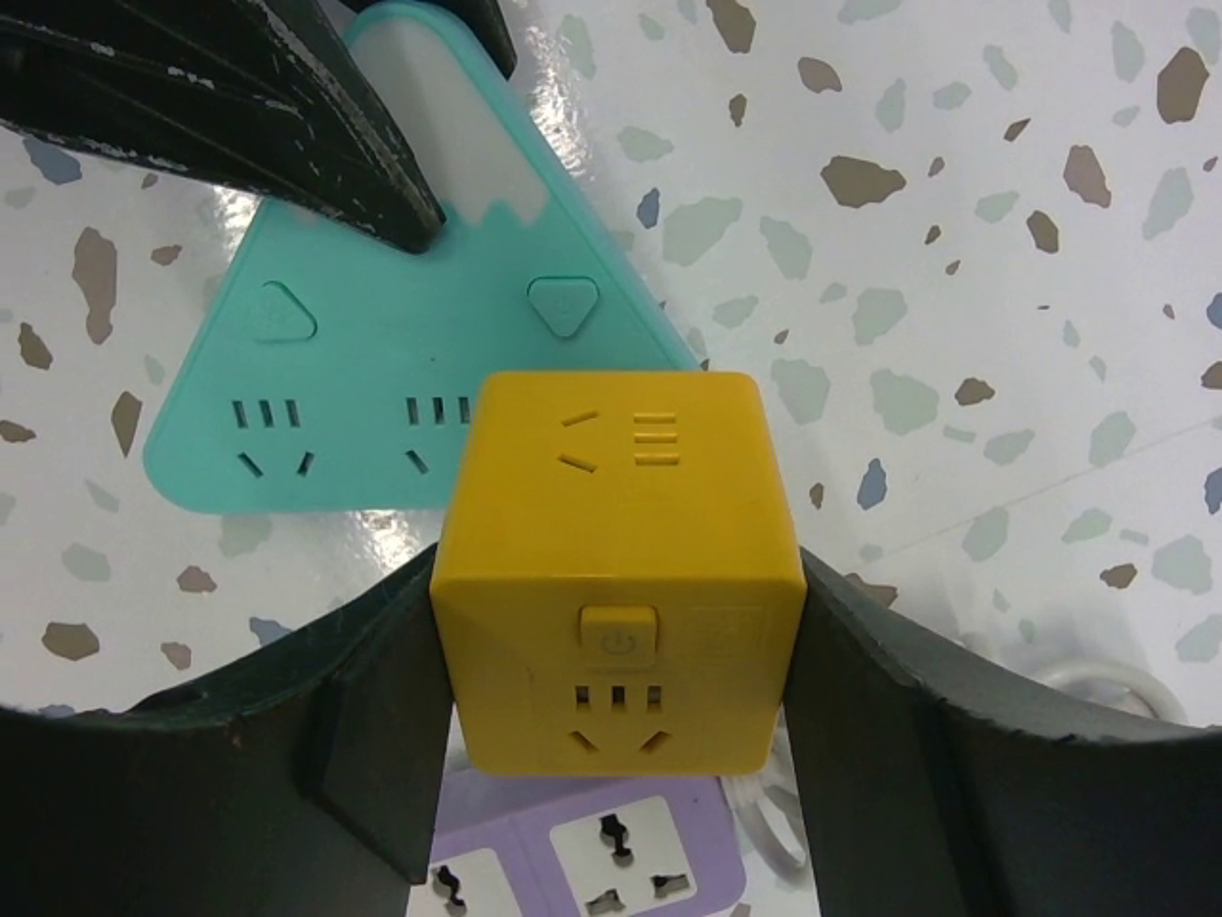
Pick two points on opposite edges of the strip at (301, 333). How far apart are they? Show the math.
True size: about 11.8 cm
Edges: (152, 430), (564, 166)
Size in pixels = sqrt((564 - 152)^2 + (430 - 166)^2) = 489 px
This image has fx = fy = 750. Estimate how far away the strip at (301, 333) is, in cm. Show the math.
Depth = focal length * true size / size in pixels = 750 * 11.8 / 489 = 18.1 cm
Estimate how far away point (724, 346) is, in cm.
22.5
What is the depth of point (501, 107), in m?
0.153
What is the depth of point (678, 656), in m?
0.120
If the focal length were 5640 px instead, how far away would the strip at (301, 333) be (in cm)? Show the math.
Depth = focal length * true size / size in pixels = 5640 * 11.8 / 489 = 136.1 cm
